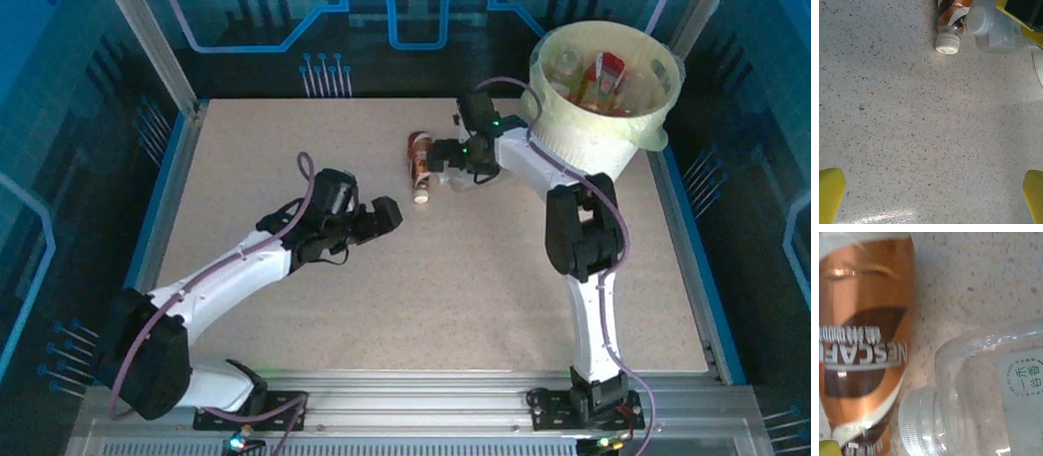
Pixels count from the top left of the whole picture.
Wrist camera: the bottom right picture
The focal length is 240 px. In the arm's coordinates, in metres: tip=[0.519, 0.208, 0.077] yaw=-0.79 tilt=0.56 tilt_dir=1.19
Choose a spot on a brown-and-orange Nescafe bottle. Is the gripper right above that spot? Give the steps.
Brown-and-orange Nescafe bottle: at (856, 354)
Spot straight below the gripper: (981, 421)
Offset right in the image ≈ -0.055 m
Offset up in the image ≈ 0.040 m
Image right, in the arm's axes = (cos(yaw), sin(yaw)) = (cos(-0.79), sin(-0.79)) = (0.704, -0.710)
Image up, in the arm's axes = (-sin(yaw), cos(yaw)) = (0.710, 0.704)
Move = offset right × image right + offset up × image up = -0.055 × (0.704, -0.710) + 0.040 × (0.710, 0.704) = (-0.010, 0.067) m
Target = tip + move = (0.519, 0.208) + (-0.010, 0.067) = (0.509, 0.275) m
Length of the move = √((-0.010)² + 0.067²) = 0.068 m
Lined up (within 0.02 m)? 0.068 ≥ 0.02, so no
